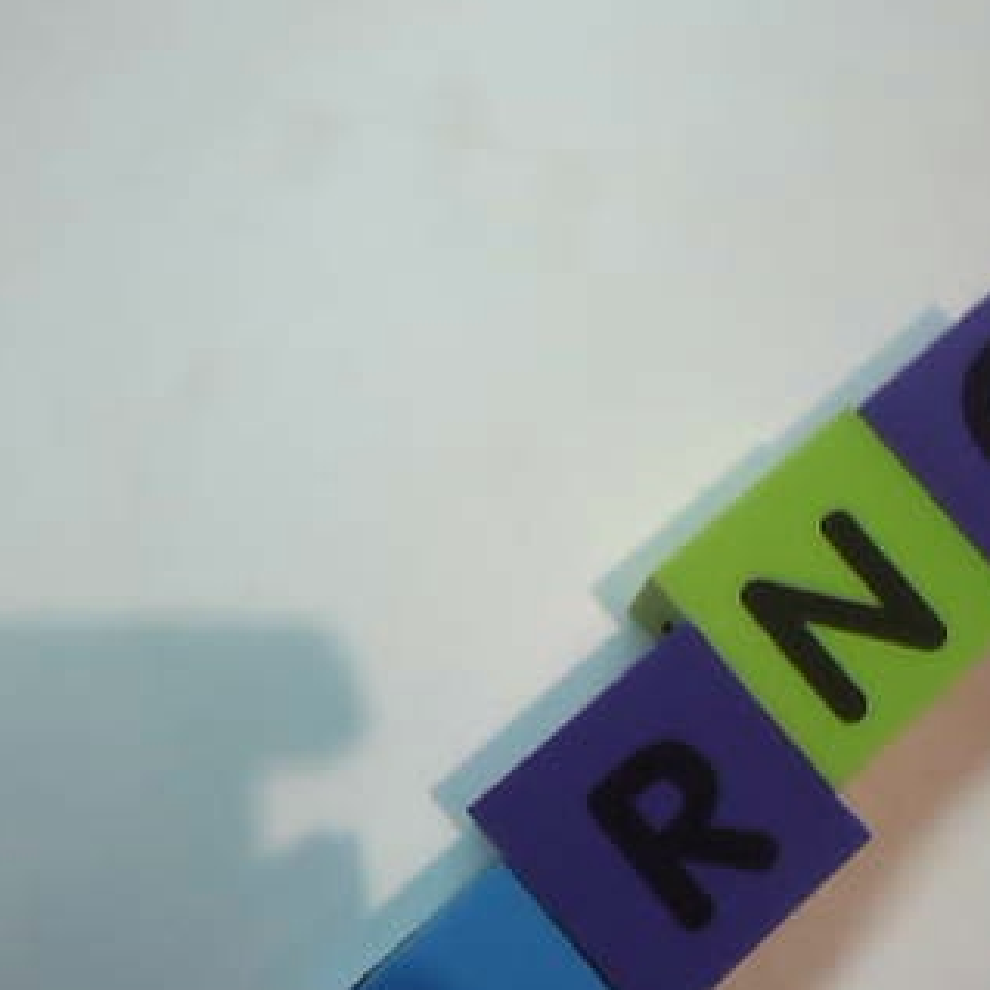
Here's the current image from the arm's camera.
the end green block physical width = 0.048 m.
